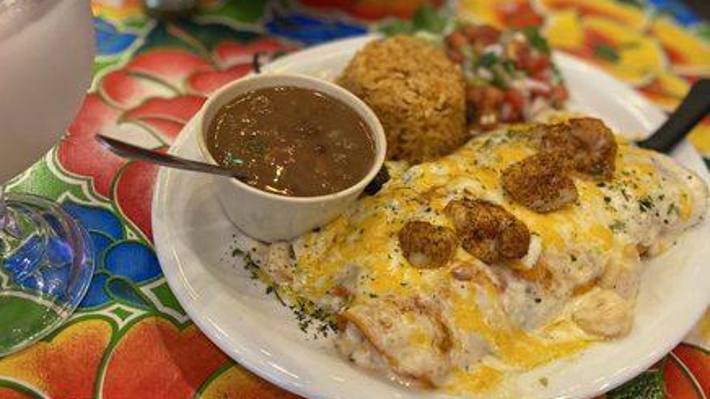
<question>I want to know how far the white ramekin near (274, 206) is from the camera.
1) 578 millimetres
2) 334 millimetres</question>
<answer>1) 578 millimetres</answer>
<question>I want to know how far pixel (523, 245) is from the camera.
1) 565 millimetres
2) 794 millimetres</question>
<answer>1) 565 millimetres</answer>
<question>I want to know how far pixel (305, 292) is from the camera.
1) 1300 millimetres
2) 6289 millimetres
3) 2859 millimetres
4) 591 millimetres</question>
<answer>4) 591 millimetres</answer>
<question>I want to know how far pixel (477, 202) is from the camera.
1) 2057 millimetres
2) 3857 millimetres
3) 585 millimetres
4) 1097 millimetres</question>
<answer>3) 585 millimetres</answer>
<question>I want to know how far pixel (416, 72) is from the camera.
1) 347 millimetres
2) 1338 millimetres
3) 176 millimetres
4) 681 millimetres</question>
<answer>4) 681 millimetres</answer>
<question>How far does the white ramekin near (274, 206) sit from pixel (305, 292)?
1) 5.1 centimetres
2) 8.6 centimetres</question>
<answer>1) 5.1 centimetres</answer>
